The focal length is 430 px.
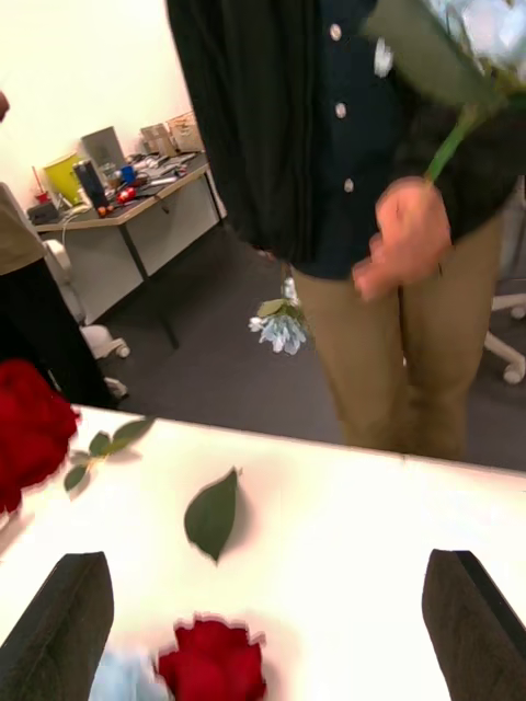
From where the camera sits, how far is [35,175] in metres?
2.318

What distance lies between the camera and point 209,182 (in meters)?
3.408

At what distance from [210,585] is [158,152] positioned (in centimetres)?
291.7

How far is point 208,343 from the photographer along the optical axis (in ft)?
7.255

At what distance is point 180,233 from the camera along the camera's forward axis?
10.605 feet

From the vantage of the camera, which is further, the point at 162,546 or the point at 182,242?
the point at 182,242

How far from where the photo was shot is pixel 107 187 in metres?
2.307

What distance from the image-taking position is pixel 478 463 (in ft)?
4.118

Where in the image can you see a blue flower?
(481,27)

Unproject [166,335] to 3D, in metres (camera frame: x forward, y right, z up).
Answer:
(2.394, -0.508, 0.090)

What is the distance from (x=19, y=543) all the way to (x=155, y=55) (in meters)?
3.278

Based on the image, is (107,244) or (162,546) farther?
(107,244)

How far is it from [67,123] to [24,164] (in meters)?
0.384

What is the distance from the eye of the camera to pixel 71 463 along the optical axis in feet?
2.044

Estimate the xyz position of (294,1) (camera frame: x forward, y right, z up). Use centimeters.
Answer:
(37.3, 3.2, 30.7)

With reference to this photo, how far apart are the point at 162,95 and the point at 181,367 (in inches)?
82.25

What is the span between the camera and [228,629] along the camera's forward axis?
1.106 feet
